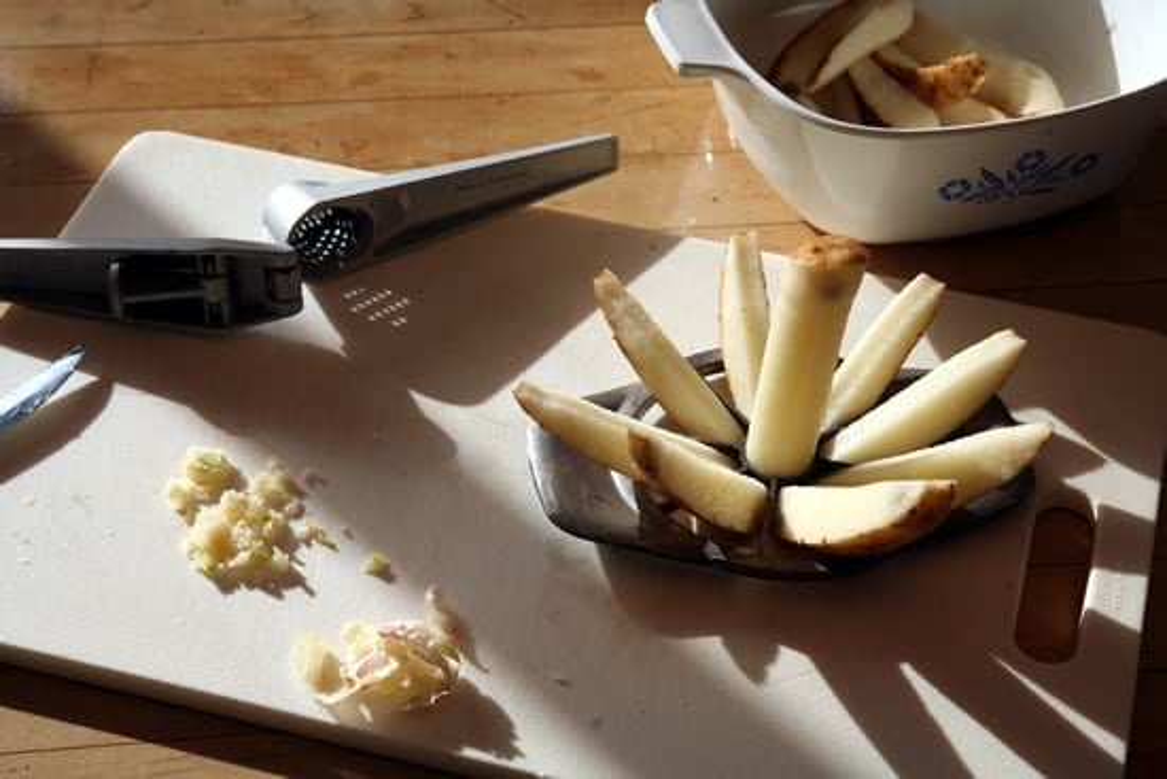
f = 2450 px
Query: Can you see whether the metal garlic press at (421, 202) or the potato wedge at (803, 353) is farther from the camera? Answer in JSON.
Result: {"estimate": "metal garlic press"}
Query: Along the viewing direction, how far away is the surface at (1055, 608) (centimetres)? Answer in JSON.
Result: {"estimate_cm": 91.8}
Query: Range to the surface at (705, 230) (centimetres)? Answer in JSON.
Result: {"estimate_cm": 107.2}
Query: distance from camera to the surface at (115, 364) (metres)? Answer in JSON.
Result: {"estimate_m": 0.982}
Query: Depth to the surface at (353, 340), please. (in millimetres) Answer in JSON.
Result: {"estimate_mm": 997}
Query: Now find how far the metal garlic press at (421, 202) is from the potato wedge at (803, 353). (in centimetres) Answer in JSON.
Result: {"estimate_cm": 22.5}
